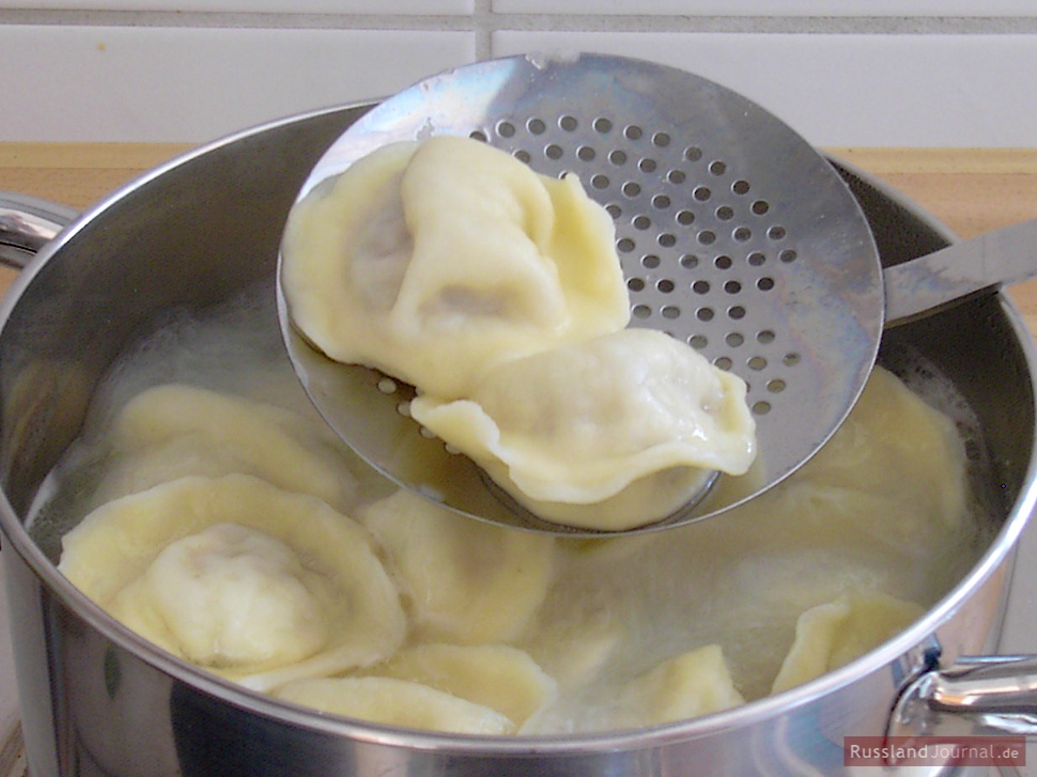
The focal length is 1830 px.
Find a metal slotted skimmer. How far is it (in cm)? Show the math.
Pixel: (680, 251)
Edges: (299, 196), (877, 273)
Size in pixels = √((877 − 299)² + (273 − 196)²) = 583 px
True size ≈ 11.4 cm
Depth = focal length × true size / size in pixels = 1830 × 11.4 / 583 = 35.8 cm
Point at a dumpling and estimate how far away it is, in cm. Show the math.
Pixel: (448, 264)
Edges: (284, 264), (618, 264)
Size in pixels = 618 − 284 = 334 px
True size ≈ 6.3 cm
Depth = focal length × true size / size in pixels = 1830 × 6.3 / 334 = 34.5 cm
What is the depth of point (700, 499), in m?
0.345
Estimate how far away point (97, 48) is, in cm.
45.5
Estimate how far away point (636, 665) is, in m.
0.348
